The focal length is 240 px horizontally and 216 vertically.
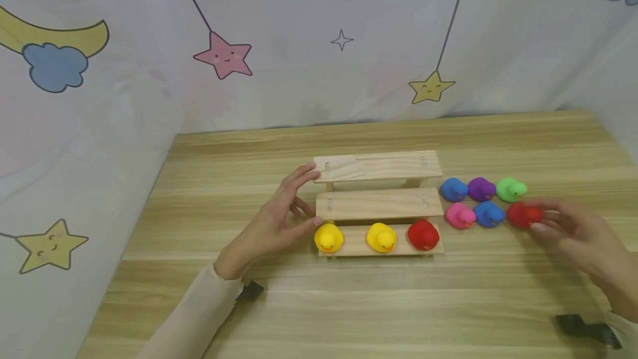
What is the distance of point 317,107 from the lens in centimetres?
59.4

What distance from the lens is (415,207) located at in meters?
0.389

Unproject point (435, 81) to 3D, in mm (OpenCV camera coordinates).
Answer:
(224, -216, 488)

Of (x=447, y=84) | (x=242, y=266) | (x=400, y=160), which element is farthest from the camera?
(x=447, y=84)

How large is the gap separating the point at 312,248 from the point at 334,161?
0.605 ft

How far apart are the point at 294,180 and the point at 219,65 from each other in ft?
1.000

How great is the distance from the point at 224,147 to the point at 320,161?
31.3cm

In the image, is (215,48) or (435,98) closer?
(215,48)

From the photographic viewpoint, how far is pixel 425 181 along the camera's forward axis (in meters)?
0.386

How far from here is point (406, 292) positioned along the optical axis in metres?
0.394

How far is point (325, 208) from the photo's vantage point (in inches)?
15.89

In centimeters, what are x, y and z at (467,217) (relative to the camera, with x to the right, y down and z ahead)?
(24.5, 7.1, 41.3)

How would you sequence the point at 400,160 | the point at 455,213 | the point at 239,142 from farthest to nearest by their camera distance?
the point at 239,142 > the point at 455,213 > the point at 400,160

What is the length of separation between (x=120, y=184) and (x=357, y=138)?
20.40 inches

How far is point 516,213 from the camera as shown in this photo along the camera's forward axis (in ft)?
1.342

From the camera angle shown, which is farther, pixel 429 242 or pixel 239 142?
pixel 239 142

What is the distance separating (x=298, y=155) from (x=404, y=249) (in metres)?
0.316

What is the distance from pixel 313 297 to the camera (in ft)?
1.317

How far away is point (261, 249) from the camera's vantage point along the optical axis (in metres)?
0.349

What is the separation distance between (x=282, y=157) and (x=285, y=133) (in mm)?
88

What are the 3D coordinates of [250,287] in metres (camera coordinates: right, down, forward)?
(-0.115, 0.192, 0.388)

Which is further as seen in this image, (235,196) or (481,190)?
(235,196)

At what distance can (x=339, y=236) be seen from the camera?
39.9cm
